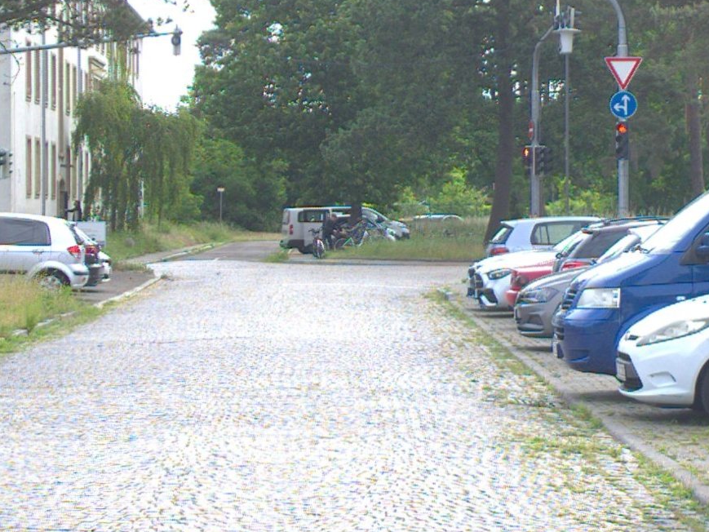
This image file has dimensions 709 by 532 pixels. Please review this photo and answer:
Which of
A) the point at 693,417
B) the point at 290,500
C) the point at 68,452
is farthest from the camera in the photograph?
the point at 693,417

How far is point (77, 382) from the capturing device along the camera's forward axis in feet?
82.9

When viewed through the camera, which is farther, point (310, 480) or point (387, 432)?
point (387, 432)

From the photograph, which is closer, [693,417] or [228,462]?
[228,462]

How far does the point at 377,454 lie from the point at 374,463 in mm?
826

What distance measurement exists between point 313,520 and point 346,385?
1107 centimetres

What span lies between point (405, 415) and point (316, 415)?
79 cm

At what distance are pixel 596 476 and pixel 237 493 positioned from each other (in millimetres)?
2935

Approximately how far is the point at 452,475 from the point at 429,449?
1.98 m

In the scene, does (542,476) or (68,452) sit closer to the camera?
(542,476)

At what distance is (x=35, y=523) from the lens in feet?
45.0

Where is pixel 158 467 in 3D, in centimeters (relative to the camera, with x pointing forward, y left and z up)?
(1659, 116, -119)

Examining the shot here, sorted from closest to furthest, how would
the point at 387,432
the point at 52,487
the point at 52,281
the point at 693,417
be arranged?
1. the point at 52,487
2. the point at 387,432
3. the point at 693,417
4. the point at 52,281

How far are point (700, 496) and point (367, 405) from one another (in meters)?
6.44

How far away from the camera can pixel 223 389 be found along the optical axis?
2402cm

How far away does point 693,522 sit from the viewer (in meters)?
14.9

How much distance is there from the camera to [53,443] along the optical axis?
18815mm

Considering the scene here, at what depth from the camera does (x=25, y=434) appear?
64.6 feet

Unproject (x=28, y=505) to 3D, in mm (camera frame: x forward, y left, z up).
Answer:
(14595, 1696, -1239)

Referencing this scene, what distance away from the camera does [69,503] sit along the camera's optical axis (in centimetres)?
1454

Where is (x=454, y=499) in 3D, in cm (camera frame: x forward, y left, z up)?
(1499, -53, -124)

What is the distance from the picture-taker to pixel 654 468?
18.3 meters

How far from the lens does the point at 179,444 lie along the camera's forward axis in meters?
18.5
